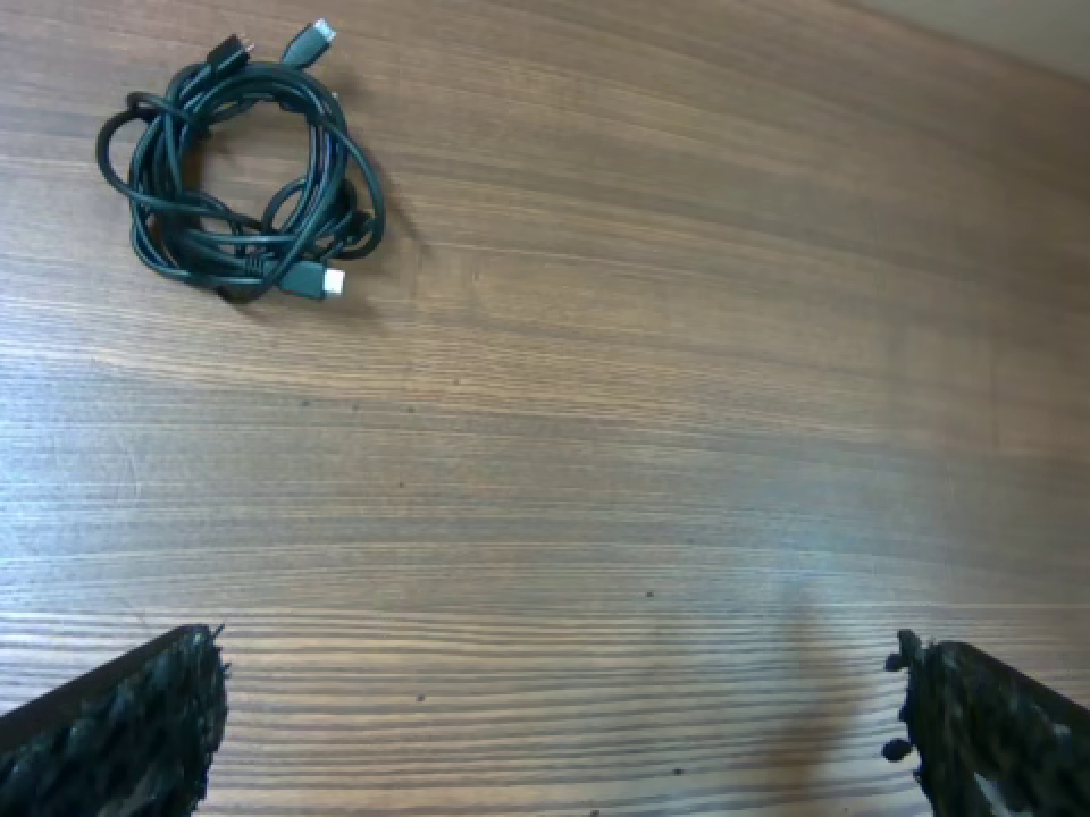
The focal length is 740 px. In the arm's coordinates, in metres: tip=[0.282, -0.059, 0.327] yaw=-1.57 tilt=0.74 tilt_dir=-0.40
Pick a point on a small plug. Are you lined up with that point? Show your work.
Small plug: pixel (305, 48)
Where the gripper would land if lowered straight down: (374, 592)
Offset right in the picture ≈ -0.062 m
Offset up in the picture ≈ 0.299 m
Picture right, in the arm's axes = (cos(yaw), sin(yaw)) = (cos(-1.57), sin(-1.57)) = (0.001, -1.000)
Picture up, in the arm's axes = (-sin(yaw), cos(yaw)) = (1.000, 0.001)
Move = offset right × picture right + offset up × picture up = -0.062 × (0.001, -1.000) + 0.299 × (1.000, 0.001) = (0.299, 0.062) m
Target = tip + move = (0.282, -0.059) + (0.299, 0.062) = (0.581, 0.003) m
Length of the move = √(0.299² + 0.062²) = 0.305 m
Lined up (within 0.02 m)? 0.305 ≥ 0.02, so no
